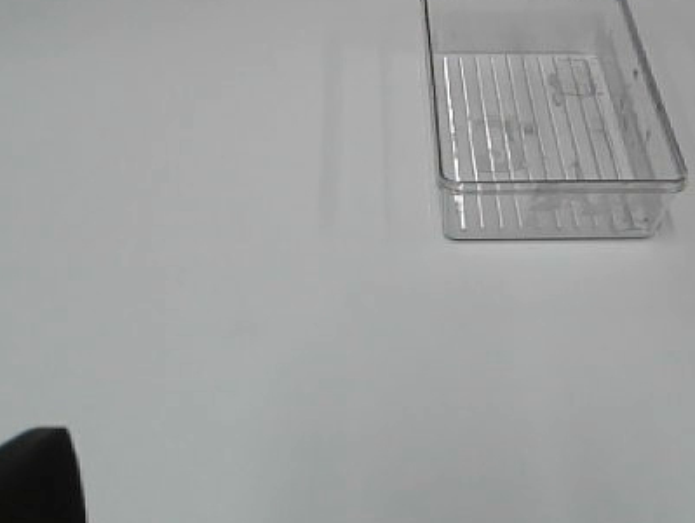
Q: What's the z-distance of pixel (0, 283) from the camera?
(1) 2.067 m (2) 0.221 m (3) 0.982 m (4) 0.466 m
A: 4
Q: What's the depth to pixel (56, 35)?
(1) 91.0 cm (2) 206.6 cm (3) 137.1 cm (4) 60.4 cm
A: 4
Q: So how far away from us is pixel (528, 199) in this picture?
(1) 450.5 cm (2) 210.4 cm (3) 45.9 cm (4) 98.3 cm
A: 3
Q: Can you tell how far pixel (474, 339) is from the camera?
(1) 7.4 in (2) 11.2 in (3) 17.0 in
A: 3
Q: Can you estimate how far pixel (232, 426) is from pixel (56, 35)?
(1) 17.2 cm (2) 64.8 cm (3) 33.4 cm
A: 3
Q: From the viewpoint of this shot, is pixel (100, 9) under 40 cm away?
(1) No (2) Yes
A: 1
